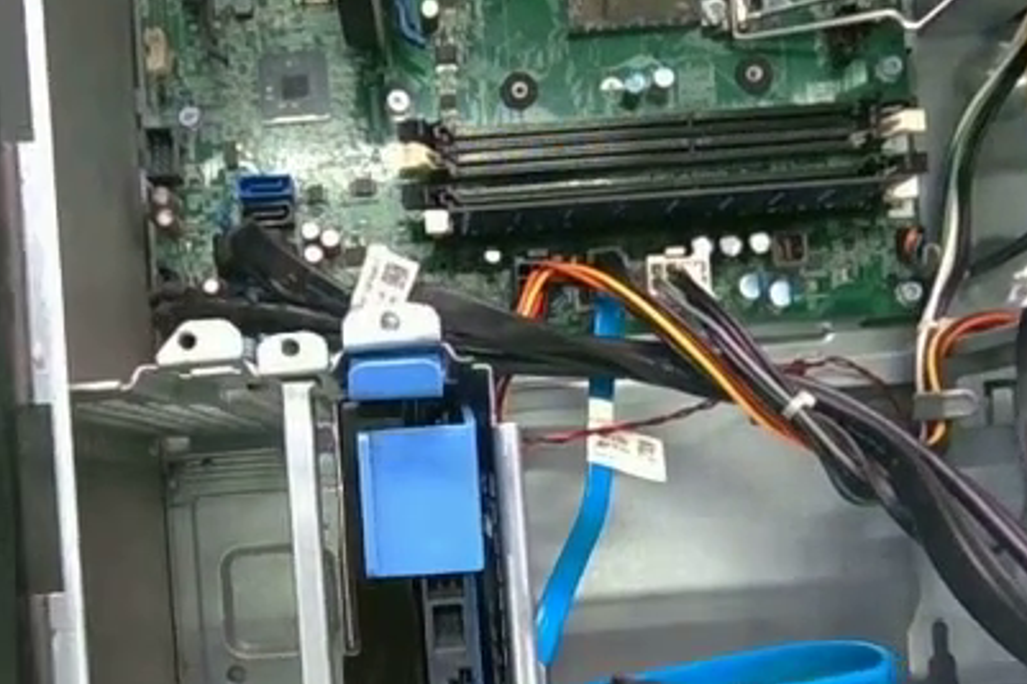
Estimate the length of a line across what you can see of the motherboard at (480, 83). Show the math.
Physical size ≈ 24.6 cm
Edges: (144, 83), (910, 83)
Size in the image = 910 - 144 = 766 px
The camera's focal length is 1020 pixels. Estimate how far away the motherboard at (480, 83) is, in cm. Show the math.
Distance = focal length · physical size / size in the image = 1020 · 24.6 / 766 = 32.8 cm
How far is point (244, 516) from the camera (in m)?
0.34
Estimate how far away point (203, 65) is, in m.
0.33
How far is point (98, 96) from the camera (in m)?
0.28
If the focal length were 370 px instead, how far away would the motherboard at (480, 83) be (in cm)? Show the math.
Distance = focal length · physical size / size in the image = 370 · 24.6 / 766 = 11.9 cm
